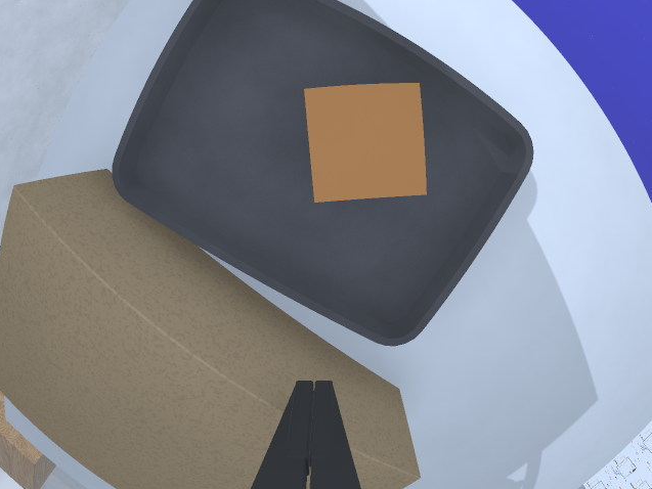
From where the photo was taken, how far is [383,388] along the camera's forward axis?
8.03 inches

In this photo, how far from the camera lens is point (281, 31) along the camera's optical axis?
0.503 feet

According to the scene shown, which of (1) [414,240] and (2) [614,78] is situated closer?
(1) [414,240]

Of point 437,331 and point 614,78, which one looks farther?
point 614,78

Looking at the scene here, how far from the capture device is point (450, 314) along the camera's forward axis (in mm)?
202

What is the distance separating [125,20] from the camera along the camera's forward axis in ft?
0.494

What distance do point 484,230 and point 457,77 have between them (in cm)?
8.2

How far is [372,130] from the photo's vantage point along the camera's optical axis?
0.409 ft

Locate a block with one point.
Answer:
(365, 141)

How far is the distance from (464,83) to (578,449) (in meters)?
0.418

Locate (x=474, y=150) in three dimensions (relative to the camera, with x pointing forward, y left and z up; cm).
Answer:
(17.0, -8.5, 5.4)

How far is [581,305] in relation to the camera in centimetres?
20.0

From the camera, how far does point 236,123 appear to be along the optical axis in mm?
169

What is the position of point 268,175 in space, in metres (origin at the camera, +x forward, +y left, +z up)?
(0.177, 0.032, 0.038)

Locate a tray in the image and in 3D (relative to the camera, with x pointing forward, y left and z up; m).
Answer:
[253,163], at (0.175, 0.040, 0.045)

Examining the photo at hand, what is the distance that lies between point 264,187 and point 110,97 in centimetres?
12.4

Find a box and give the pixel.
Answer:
(163, 350)

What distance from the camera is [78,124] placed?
170mm

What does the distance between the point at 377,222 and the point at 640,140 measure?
457mm

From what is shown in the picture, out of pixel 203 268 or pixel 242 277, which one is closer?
pixel 203 268
